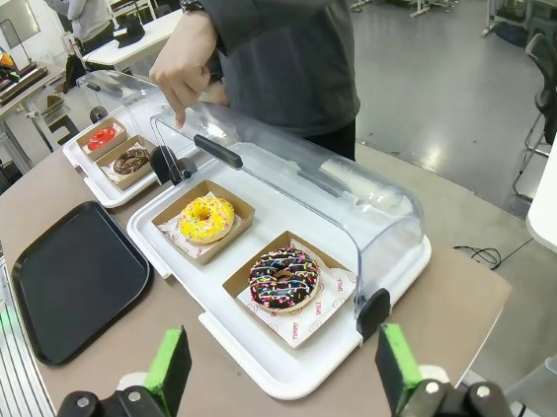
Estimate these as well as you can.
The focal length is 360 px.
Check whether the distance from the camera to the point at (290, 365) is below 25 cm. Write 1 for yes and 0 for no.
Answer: 0
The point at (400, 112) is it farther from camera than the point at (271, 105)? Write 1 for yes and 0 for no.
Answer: 1
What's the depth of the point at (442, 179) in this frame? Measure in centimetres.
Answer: 176.2 cm
